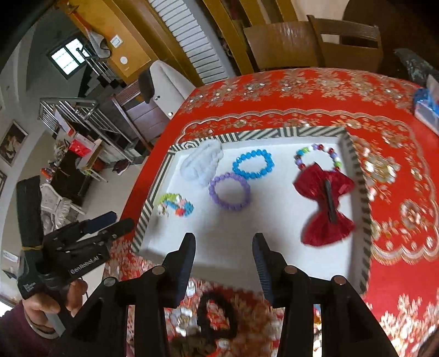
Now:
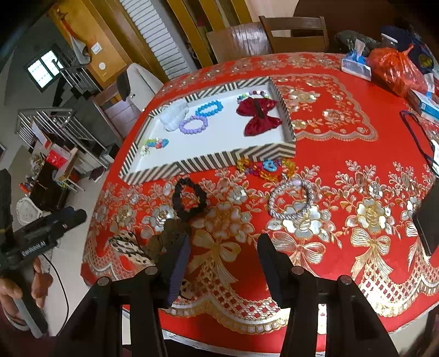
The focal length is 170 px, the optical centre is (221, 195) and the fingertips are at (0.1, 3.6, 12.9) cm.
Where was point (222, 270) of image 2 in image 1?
out of view
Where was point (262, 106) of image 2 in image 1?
[333, 190]
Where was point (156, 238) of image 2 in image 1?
[178, 348]
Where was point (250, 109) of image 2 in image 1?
[316, 190]
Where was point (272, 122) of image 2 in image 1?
[343, 226]
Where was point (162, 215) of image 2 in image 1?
[184, 318]
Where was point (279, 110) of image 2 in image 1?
[354, 198]
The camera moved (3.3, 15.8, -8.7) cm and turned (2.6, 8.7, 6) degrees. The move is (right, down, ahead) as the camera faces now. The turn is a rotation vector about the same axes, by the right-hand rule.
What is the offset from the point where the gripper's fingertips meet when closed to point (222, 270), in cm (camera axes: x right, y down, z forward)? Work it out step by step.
Same point in image 1: out of view, so can't triangulate
Estimated depth ≈ 19.2 cm
Right of the camera ≈ 0.2 cm
Down from the camera ≈ 9.1 cm
From the fingertips = (right, down, depth) − fingertips = (0.2, 9.1, 19.2) − (0.1, 3.6, 12.9) = (0.1, 5.5, 6.3) cm
Between the fingers? no
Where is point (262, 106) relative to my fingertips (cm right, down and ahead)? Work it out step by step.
Same point in image 1: (333, 190)
Lens distortion: too large to triangulate
Estimated depth ≈ 28.0 cm
Right of the camera ≈ 7.8 cm
Down from the camera ≈ -16.7 cm
From the fingertips = (right, down, depth) − fingertips = (7.8, -16.7, 28.0) − (0.1, 3.6, 12.9) = (7.7, -20.3, 15.1) cm
Between the fingers? no
